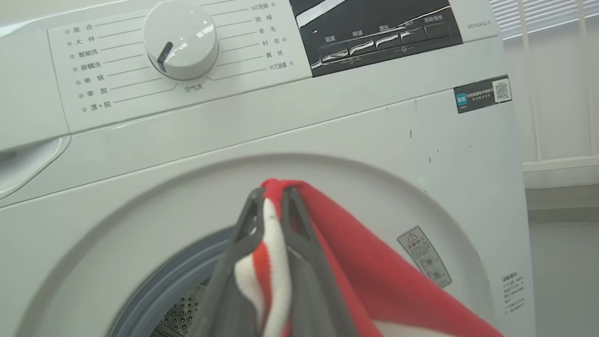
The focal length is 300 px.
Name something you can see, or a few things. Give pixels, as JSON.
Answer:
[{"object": "garment", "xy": [381, 296]}]

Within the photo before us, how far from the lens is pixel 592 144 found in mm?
1641

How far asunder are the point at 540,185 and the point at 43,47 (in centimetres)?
210.6

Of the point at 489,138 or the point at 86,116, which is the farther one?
the point at 489,138

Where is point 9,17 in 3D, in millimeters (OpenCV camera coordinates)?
(-228, -119, 218)

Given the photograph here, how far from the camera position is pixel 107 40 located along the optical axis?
22.6 centimetres

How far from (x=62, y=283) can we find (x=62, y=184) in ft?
0.29

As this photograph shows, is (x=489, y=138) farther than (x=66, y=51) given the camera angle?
Yes

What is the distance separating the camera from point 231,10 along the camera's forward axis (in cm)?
24.7

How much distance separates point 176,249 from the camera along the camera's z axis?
25.9 cm

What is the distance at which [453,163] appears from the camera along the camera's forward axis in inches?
11.79

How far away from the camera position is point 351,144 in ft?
0.89

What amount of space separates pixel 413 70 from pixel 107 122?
0.26 m

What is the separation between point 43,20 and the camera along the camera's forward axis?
21.9 cm

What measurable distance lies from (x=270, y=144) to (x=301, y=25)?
104 millimetres

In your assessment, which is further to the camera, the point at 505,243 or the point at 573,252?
the point at 573,252

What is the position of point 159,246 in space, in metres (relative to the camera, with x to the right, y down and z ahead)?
(-0.122, 0.068, 0.255)

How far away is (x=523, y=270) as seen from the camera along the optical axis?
33.7 cm
